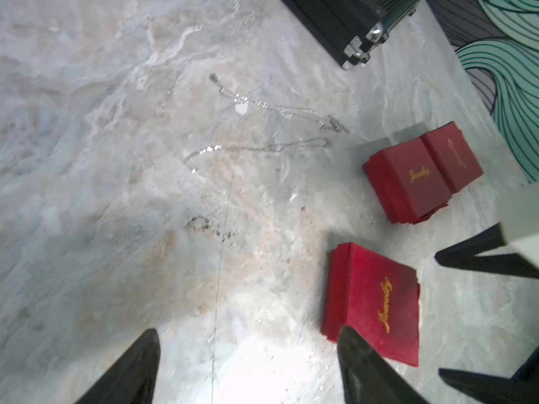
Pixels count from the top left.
> What distance is the red jewelry box seen at (402, 171) from the camera at?
1. 268mm 2. 513mm
1
> Sideways distance, fingertips to the red jewelry box seen at (402, 171)?
1. 182mm left 2. 182mm right
2
